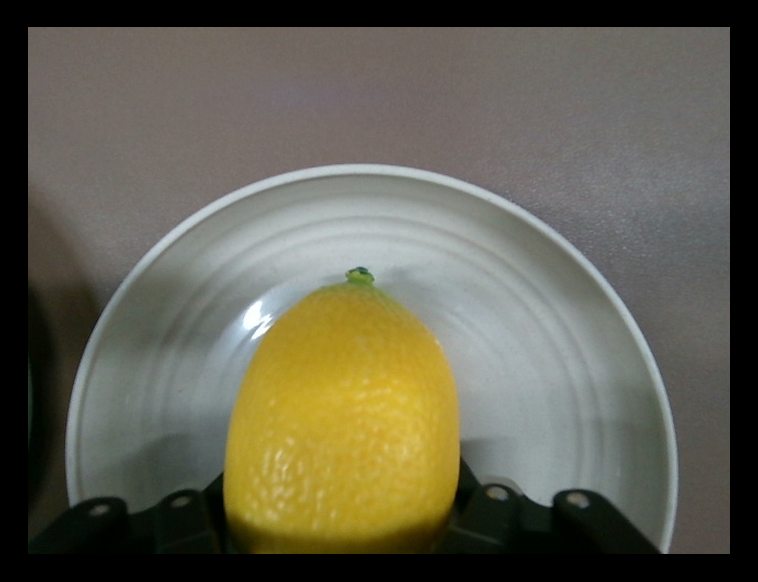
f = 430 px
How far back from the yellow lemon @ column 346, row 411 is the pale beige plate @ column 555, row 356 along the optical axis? Along the depth axis, the pale beige plate @ column 555, row 356 lies beyond the yellow lemon @ column 346, row 411 by 48 millimeters.
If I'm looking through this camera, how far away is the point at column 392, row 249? Measured from the camera, the point at column 392, row 249 is 150 millimeters away.
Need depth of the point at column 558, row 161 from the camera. The camera sees the point at column 558, row 161 at a depth of 155 millimeters.
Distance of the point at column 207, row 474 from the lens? Measured from the camera, the point at column 207, row 474 is 159 millimeters away.
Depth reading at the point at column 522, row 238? The point at column 522, row 238 has a depth from the camera of 140 millimeters.
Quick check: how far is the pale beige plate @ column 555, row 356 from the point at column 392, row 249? The real-world distance between the pale beige plate @ column 555, row 356 and the point at column 392, row 249 is approximately 69 millimeters.
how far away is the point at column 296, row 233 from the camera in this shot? Looking through the camera, the point at column 296, row 233 is about 147 millimeters away.
